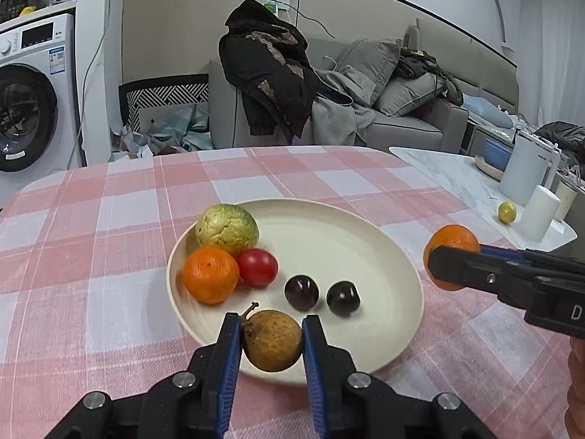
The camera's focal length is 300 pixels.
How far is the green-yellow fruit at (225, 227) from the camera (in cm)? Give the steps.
Actual size ≈ 5.9 cm
Opposite edges: (198, 219), (259, 238)
Size in pixels = √((259 − 198)² + (238 − 219)²) = 64 px
Depth = focal length × actual size ÷ size in pixels = 300 × 5.9 ÷ 64 = 27.7 cm
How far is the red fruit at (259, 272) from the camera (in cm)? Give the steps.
Actual size ≈ 3.5 cm
Opposite edges: (254, 248), (263, 287)
Size in pixels = √((263 − 254)² + (287 − 248)²) = 40 px
Depth = focal length × actual size ÷ size in pixels = 300 × 3.5 ÷ 40 = 26.2 cm
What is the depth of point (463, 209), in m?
0.48
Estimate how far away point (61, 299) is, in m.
0.23
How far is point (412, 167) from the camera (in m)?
0.62
